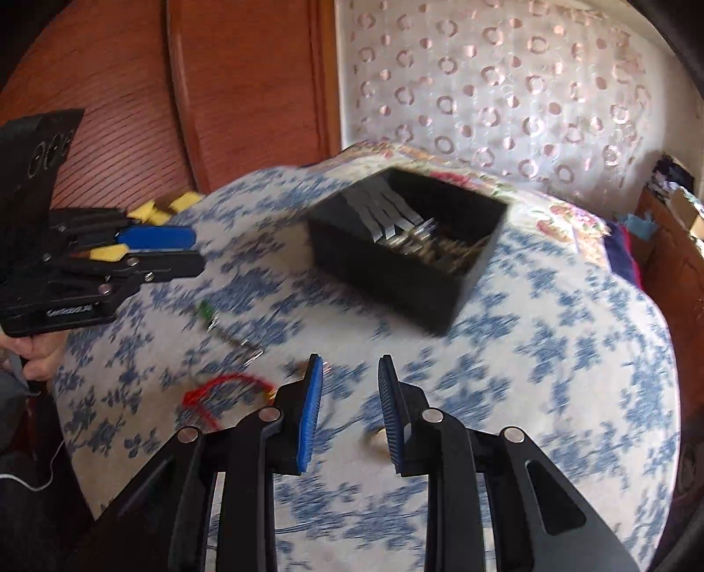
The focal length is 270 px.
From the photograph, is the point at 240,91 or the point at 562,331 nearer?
the point at 562,331

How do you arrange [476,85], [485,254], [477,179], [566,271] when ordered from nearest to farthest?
[485,254]
[566,271]
[477,179]
[476,85]

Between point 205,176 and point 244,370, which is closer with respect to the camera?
point 244,370

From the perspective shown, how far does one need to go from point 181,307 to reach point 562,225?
1212 mm

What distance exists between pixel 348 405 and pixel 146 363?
0.541 feet

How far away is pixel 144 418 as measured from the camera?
136 millimetres

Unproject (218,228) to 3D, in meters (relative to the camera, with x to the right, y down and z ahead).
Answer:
(-0.164, -0.085, 0.301)

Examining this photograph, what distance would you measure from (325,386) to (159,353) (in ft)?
0.460

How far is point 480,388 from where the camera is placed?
5.90 inches

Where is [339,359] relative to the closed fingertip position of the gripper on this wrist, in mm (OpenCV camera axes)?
(-8, 4, 42)

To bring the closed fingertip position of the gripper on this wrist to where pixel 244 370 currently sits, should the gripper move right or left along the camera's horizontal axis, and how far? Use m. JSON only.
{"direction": "left", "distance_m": 0.072}

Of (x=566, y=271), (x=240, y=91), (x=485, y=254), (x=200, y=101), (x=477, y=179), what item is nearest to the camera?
(x=485, y=254)

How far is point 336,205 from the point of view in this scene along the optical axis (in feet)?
0.707

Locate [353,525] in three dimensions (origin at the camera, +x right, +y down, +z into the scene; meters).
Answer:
(0.001, 0.114, 0.100)

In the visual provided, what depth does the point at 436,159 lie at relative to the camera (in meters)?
1.226

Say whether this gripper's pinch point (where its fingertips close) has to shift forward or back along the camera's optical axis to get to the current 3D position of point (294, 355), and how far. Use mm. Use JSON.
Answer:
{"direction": "forward", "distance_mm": 46}

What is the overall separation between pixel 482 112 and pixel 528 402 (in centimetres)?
201.9

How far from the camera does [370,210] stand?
0.720 ft

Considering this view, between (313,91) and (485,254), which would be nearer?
(485,254)

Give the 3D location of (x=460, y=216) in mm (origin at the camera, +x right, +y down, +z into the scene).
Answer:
(104, -77, 234)

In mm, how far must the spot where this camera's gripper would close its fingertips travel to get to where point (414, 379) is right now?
50

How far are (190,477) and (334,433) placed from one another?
10.0 centimetres

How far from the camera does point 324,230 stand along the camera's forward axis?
0.628 feet

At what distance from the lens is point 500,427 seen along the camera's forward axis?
0.427 ft

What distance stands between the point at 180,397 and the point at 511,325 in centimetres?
24.7

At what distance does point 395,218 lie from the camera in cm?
21.9

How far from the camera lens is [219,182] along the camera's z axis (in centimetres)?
84.8
